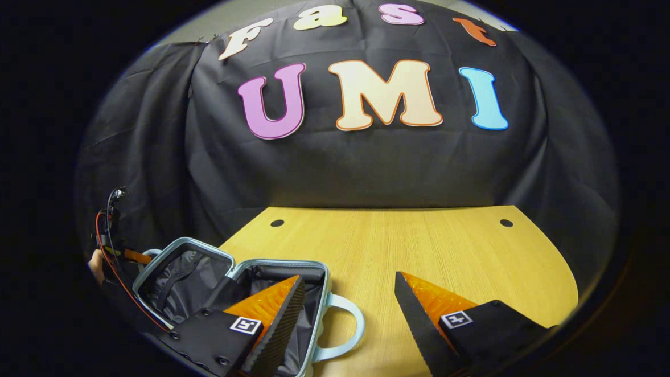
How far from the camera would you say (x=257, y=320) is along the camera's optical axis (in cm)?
6.8

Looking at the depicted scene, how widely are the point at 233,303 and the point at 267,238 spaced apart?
0.326 metres

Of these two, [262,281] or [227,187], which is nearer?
[262,281]

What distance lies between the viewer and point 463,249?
38.8cm

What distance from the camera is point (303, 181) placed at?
69.0 centimetres

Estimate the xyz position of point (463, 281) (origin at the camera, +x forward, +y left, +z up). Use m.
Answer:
(0.288, -0.292, -0.238)

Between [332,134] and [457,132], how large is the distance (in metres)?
0.442

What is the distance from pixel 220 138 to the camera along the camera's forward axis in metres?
0.682

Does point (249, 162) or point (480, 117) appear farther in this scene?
point (249, 162)

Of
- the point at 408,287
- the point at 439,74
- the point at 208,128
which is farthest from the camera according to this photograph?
the point at 208,128

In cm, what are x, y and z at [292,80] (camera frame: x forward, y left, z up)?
(53.3, 15.8, 44.1)

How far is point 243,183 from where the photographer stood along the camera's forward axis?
749mm

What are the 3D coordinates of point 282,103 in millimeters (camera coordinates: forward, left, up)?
(586, 199, 355)

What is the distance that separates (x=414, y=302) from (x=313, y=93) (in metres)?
0.674

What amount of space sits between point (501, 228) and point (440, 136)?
433mm

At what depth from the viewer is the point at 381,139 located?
57.7 centimetres

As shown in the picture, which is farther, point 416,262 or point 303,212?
point 303,212

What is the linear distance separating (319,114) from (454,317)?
651 mm

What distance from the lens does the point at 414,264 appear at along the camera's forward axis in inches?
15.07

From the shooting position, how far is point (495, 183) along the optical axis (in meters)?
0.519

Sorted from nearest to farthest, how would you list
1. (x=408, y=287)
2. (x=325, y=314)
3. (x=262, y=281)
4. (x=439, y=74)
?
(x=408, y=287) → (x=325, y=314) → (x=262, y=281) → (x=439, y=74)

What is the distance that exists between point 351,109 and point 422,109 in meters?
0.240

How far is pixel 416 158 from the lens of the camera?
0.573 m
